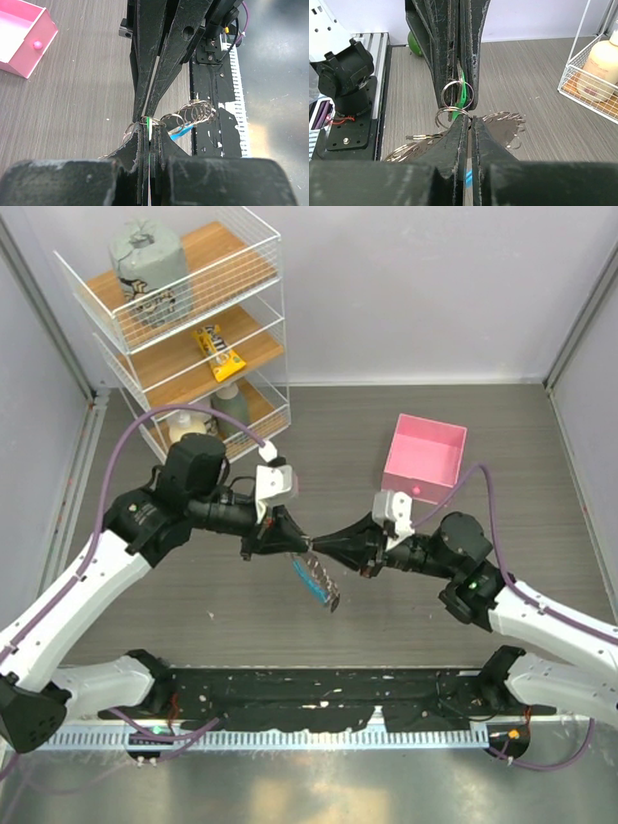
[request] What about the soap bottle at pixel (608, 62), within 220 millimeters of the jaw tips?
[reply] no
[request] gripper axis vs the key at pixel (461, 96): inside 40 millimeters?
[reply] yes
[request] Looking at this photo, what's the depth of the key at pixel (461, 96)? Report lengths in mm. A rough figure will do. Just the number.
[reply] 138
